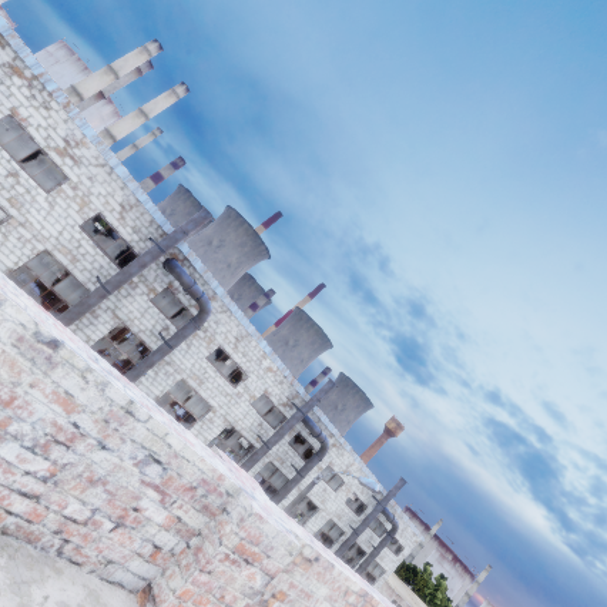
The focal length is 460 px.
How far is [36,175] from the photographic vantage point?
33543 mm

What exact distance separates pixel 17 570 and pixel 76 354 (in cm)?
99

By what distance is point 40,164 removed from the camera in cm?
3381

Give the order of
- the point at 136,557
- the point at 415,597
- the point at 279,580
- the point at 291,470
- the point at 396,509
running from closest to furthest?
the point at 136,557 → the point at 279,580 → the point at 291,470 → the point at 396,509 → the point at 415,597

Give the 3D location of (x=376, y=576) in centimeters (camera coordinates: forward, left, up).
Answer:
(4226, -690, -2491)

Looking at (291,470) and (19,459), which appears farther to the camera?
(291,470)

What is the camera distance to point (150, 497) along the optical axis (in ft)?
8.71

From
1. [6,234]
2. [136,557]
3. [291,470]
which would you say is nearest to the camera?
[136,557]

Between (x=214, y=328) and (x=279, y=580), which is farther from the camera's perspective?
(x=214, y=328)

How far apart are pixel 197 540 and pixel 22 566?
919mm

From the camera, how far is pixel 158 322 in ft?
75.9

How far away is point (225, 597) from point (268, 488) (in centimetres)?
5622

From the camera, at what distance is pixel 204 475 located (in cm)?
279

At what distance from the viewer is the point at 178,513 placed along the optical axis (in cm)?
279

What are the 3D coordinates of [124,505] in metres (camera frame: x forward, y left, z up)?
(2.59, 0.94, -1.07)

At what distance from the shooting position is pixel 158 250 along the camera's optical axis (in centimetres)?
2065

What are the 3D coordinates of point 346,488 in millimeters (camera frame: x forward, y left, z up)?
(34867, -3436, -13889)

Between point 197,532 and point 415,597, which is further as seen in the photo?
point 415,597

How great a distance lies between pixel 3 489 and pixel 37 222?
64.7 feet

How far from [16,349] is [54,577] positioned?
1173mm

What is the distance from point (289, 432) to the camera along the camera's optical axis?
2997 centimetres

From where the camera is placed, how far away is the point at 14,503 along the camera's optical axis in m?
2.29

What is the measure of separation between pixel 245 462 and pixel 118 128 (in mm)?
64447
